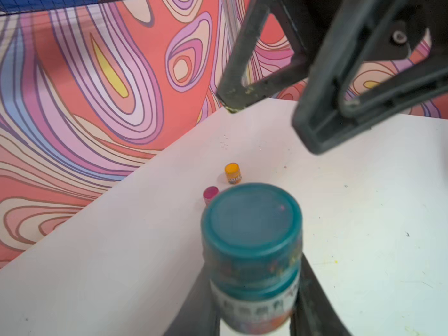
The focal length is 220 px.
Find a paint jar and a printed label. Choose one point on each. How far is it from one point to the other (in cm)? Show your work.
Paint jar: pixel (252, 219), depth ≈ 6.9 cm
Printed label: pixel (267, 310), depth ≈ 6.5 cm
Difference in the image plane ≈ 2.5 cm
Depth difference = 6.9 − 6.5 = 0.4 cm
Total distance = √(difference in the image plane² + depth difference²) = √(2.5² + 0.4²) = 2.5 cm
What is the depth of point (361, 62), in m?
0.063
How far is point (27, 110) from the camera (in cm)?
42.5
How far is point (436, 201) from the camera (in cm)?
37.3
